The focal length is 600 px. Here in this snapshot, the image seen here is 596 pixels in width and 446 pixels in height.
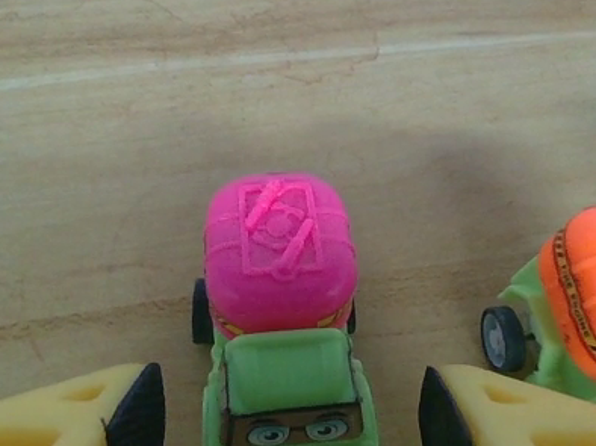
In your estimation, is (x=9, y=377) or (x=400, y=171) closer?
(x=9, y=377)

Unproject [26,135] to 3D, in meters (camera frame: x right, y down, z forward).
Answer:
(-0.069, -0.022, 0.148)

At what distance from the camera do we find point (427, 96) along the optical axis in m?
0.162

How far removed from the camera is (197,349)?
0.123 metres

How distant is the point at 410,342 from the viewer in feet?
0.415

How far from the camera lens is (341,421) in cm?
9.4

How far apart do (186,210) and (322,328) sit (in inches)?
2.18

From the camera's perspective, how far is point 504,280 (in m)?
0.135

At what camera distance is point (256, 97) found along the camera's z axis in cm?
15.8

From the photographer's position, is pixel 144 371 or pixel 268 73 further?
pixel 268 73

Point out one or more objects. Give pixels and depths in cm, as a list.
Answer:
- magenta-topped truck (280, 339): 9.5 cm

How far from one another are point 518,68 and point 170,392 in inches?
5.06

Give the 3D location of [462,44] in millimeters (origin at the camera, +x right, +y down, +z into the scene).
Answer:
(49, -53, 174)

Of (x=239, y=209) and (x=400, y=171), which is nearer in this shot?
(x=239, y=209)

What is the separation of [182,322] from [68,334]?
0.076 ft

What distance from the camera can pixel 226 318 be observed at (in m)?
0.097

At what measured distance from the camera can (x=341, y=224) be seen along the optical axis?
0.101 metres

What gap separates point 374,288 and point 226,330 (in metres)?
0.043
